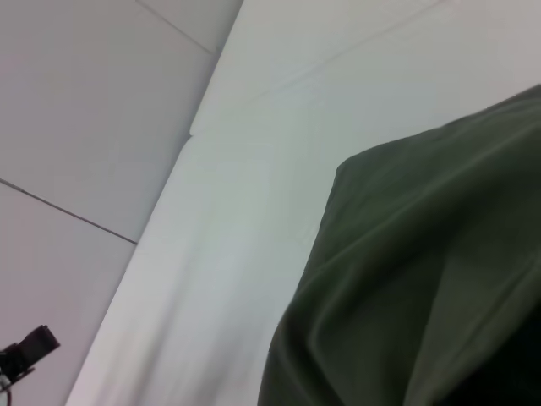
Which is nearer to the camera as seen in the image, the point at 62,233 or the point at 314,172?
the point at 314,172

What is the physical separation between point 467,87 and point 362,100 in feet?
0.45

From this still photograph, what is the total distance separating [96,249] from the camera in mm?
836

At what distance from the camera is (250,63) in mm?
823

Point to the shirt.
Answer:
(423, 288)

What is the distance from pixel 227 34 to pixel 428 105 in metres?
0.71

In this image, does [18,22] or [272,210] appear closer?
[272,210]

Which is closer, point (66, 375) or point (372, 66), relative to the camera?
point (372, 66)

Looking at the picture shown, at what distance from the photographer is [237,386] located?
1.478 feet

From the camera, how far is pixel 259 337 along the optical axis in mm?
455

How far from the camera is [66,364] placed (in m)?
0.80

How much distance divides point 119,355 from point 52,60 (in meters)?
0.47

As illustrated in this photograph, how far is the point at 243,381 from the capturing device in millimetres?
447

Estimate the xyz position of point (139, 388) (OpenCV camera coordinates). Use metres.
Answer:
(-0.160, 0.216, 0.605)

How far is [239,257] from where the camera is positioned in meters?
0.55

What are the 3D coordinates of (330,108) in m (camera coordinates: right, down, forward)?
(0.057, -0.100, 0.537)

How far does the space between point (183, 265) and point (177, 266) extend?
0.060 ft

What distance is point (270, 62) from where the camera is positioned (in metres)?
0.75
